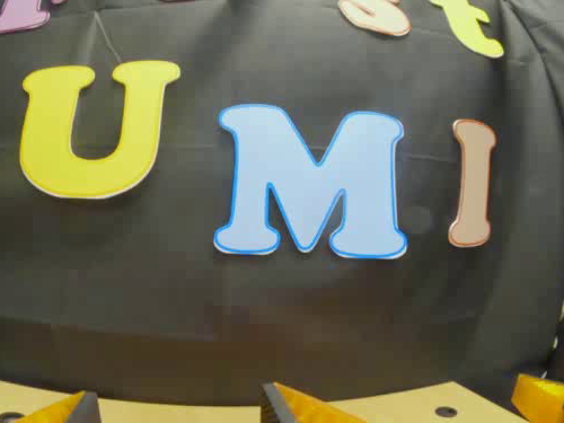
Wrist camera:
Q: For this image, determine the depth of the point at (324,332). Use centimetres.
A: 73 centimetres
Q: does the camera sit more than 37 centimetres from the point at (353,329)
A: yes
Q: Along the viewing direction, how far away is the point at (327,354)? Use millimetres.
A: 730 millimetres
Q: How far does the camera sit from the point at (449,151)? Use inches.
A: 34 inches
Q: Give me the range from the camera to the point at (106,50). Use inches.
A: 28 inches
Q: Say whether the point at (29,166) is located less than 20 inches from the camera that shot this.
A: no
